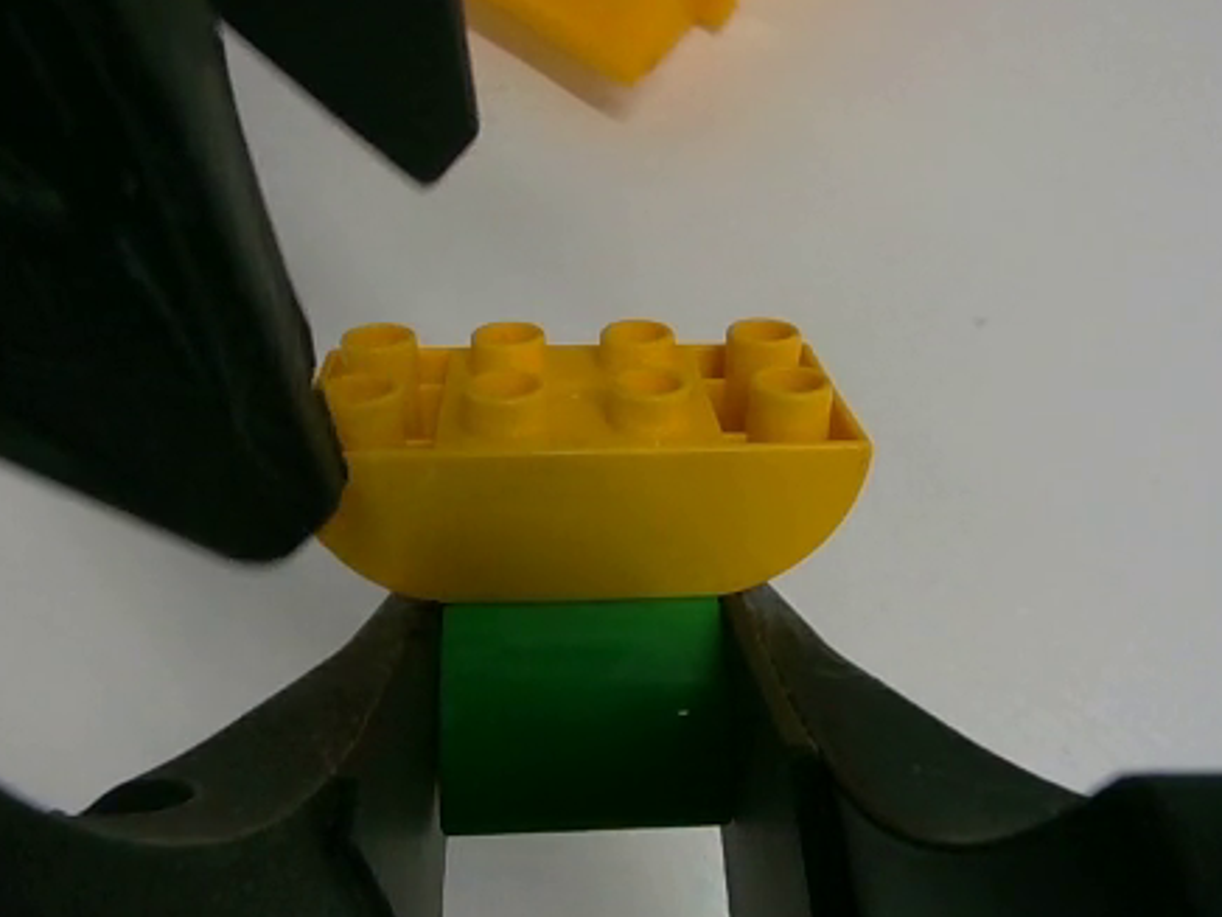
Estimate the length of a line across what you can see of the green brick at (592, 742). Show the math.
Physical size ≈ 2.4 cm
Edges: (589, 604), (594, 829)
Apparent size = √((594 - 589)² + (829 - 604)²) = 225 px
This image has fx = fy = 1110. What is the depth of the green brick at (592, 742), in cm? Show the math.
Depth = focal length × physical size / apparent size = 1110 × 2.4 / 225 = 11.8 cm
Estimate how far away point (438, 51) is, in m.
0.151
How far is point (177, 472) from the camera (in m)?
0.090
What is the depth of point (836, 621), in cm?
30.3
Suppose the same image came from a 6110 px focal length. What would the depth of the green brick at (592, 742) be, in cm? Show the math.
Depth = focal length × physical size / apparent size = 6110 × 2.4 / 225 = 65.2 cm
